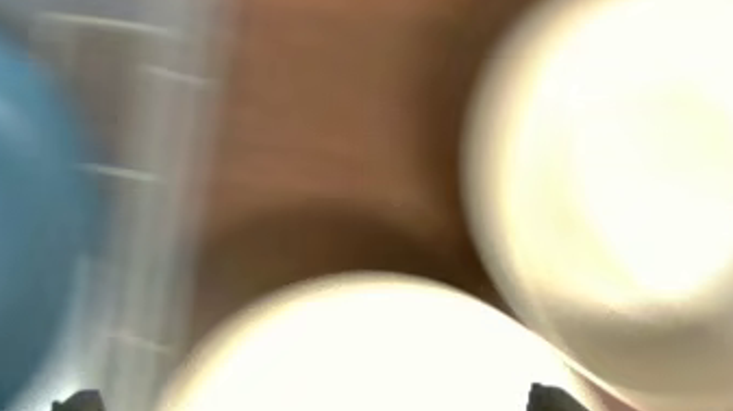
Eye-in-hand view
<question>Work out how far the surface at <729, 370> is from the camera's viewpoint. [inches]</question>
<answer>The camera is separated from the surface at <729, 370> by 14.3 inches.</answer>
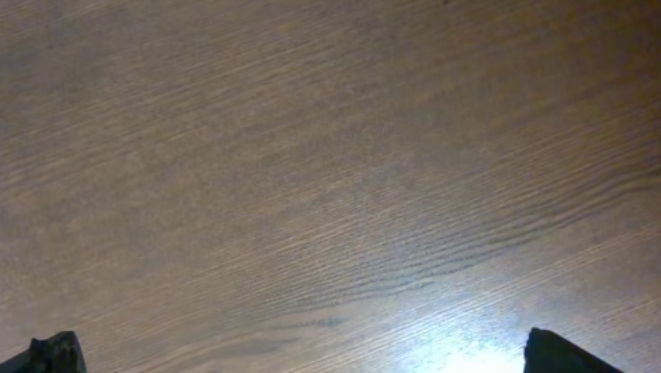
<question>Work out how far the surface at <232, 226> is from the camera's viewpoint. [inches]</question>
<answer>The camera is separated from the surface at <232, 226> by 12.3 inches.</answer>
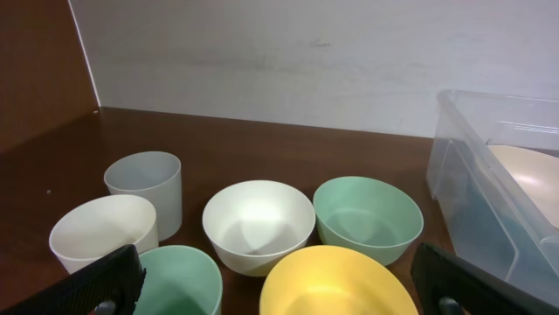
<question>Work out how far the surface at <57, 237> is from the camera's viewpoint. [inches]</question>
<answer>The camera is separated from the surface at <57, 237> by 8.5 inches.</answer>
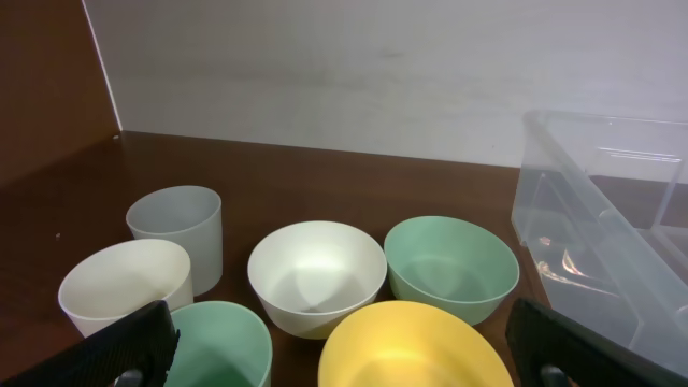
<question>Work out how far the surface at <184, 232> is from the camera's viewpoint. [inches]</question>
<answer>The camera is separated from the surface at <184, 232> by 10.6 inches.</answer>
